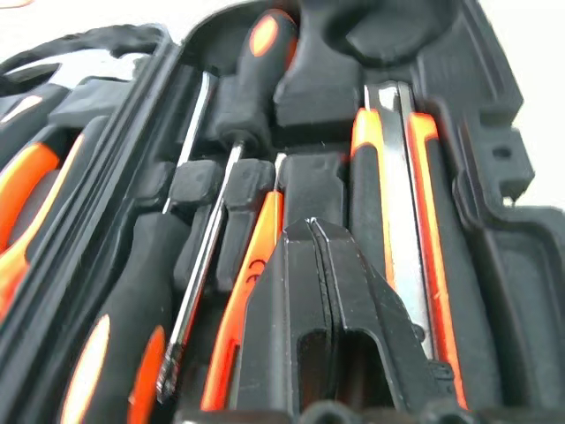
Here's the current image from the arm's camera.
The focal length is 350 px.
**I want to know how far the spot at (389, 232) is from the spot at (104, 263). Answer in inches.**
3.7

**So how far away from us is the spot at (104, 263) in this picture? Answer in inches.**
4.6

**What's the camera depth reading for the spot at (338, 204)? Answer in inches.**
4.3

